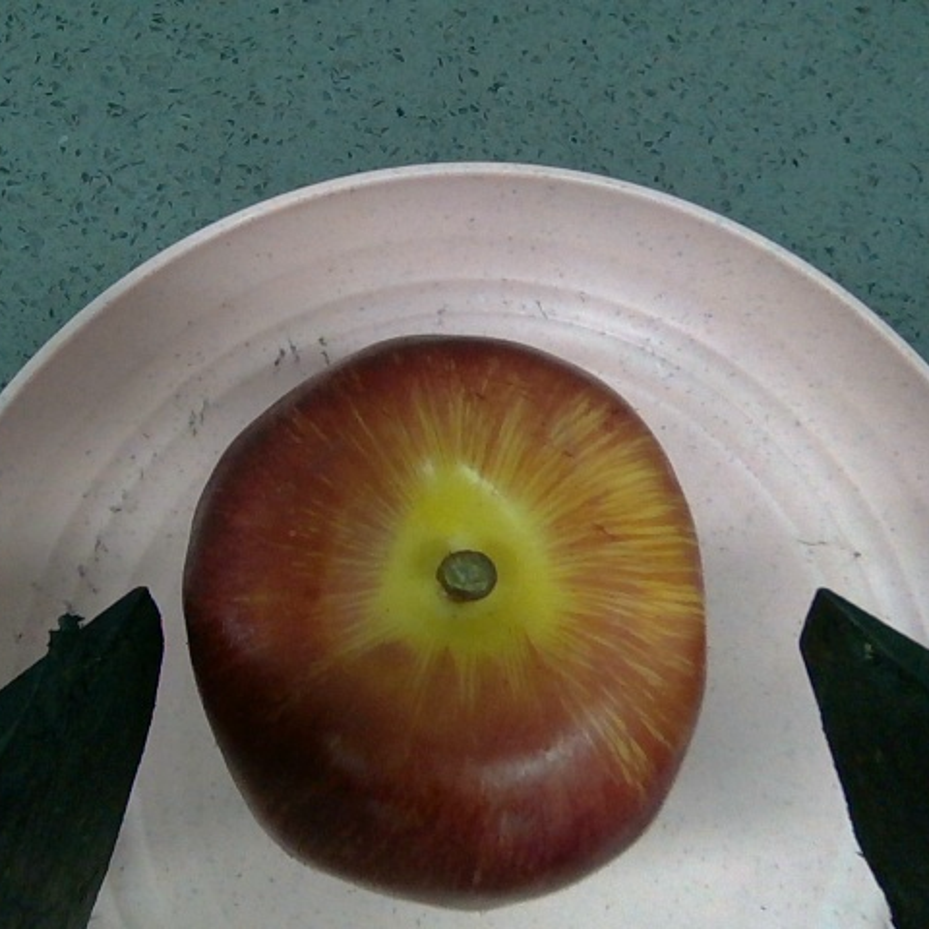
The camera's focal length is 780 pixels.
the move, not forward, that aims the claw at the apple at (446, 604)?

0.5 cm left / 0.9 cm up

Check the distance from my fingertips to the plate at (833, 465).
1: 10.9 cm
2: 6.7 cm
3: 17.7 cm
4: 4.1 cm

1

